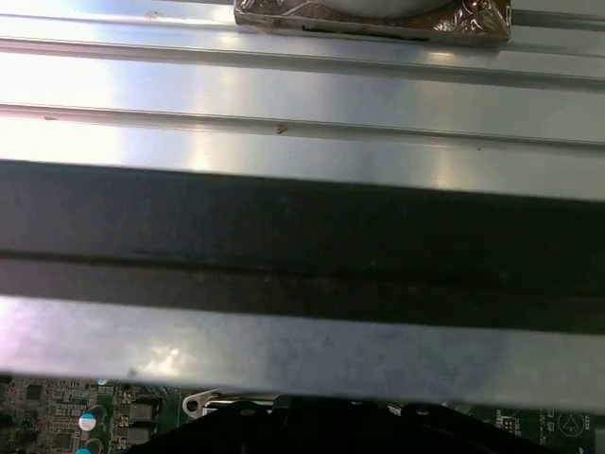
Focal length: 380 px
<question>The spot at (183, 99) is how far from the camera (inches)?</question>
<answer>Roughly 8.6 inches</answer>
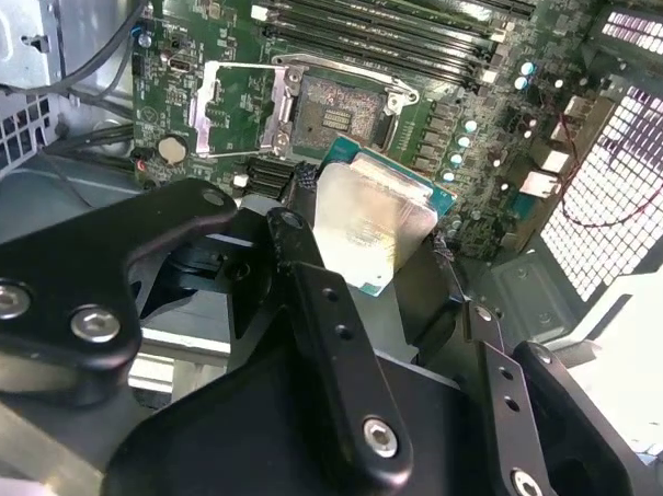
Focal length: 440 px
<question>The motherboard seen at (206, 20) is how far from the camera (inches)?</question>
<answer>Roughly 10.9 inches</answer>
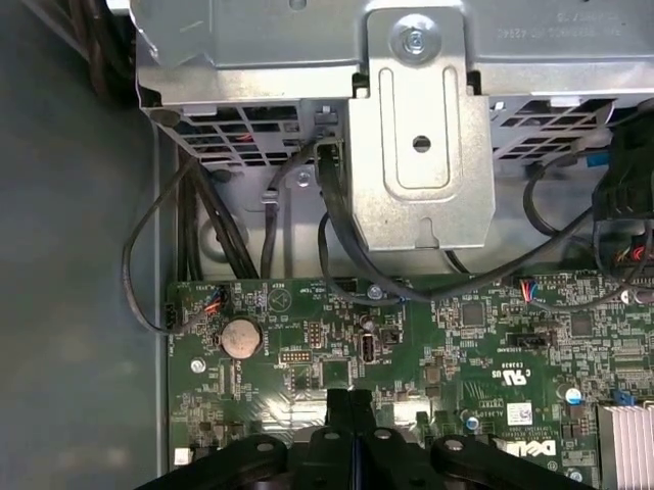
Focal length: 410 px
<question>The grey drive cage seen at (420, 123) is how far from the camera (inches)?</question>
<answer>Roughly 5.4 inches</answer>
